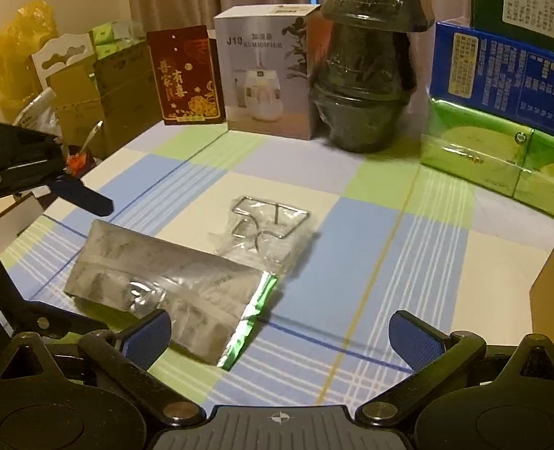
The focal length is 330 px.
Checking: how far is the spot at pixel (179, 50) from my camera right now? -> 17.2 inches.
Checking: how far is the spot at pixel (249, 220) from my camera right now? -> 11.9 inches.
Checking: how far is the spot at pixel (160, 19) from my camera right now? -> 58.1 inches.
